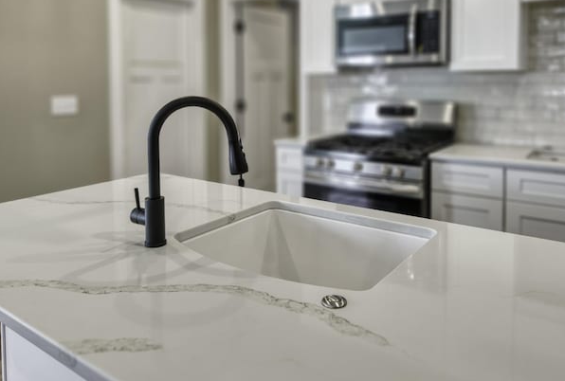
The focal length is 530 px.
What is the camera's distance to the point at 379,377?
0.74 meters

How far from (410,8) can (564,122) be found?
1.16 metres

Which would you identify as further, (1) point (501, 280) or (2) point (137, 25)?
(2) point (137, 25)

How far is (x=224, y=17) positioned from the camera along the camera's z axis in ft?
15.3

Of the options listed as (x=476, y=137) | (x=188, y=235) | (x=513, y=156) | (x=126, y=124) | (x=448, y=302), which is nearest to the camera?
(x=448, y=302)

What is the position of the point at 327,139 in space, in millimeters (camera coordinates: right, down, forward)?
(308, -347, 3644)

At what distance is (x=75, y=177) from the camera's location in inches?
151

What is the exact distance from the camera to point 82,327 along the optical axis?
0.89 m

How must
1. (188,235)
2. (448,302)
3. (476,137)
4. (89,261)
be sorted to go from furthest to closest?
(476,137)
(188,235)
(89,261)
(448,302)

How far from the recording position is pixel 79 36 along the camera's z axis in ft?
12.2

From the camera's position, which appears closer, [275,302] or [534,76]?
[275,302]

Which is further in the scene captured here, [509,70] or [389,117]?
[389,117]

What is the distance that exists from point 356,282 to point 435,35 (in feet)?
7.08

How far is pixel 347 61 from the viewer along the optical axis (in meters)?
3.56

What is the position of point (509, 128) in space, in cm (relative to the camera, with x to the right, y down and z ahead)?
(143, -39, 335)

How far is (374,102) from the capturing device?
379 cm

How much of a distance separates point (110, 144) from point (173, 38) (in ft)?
3.55

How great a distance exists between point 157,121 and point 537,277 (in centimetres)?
87

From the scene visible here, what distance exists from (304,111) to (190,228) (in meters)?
2.88

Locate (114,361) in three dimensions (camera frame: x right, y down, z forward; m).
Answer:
(-0.25, 0.25, 0.78)

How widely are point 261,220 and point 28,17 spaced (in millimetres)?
2651

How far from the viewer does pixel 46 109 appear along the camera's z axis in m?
3.59

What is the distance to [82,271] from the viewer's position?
1.13 m
